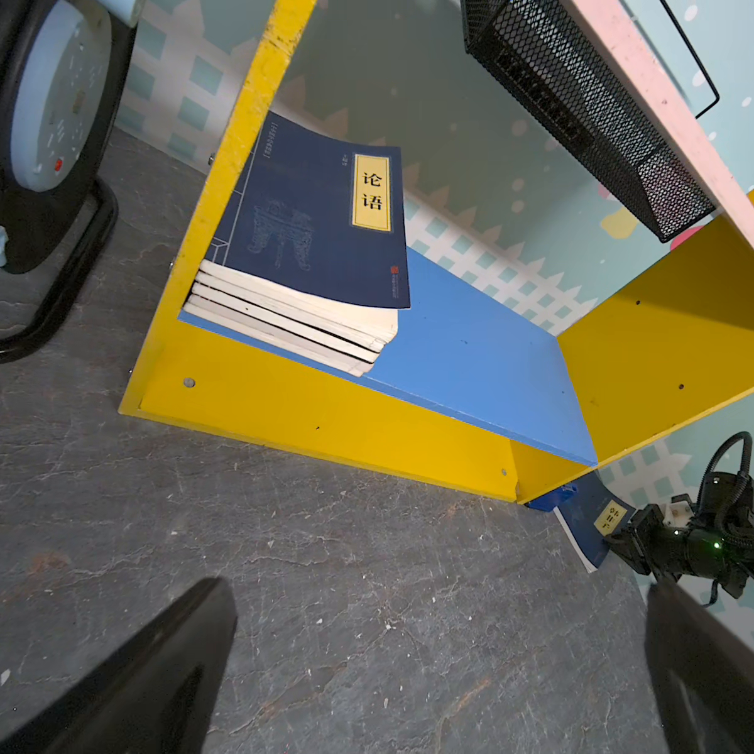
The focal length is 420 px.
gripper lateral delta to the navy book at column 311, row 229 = Left by 87 mm.
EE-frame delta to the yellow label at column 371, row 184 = Left by 52 mm; up by 55 mm; forward by 321 mm.
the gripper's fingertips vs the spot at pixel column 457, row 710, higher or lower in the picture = Higher.
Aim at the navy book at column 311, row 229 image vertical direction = Up.
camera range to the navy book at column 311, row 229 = 303 mm.
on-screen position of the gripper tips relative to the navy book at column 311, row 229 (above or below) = Below.
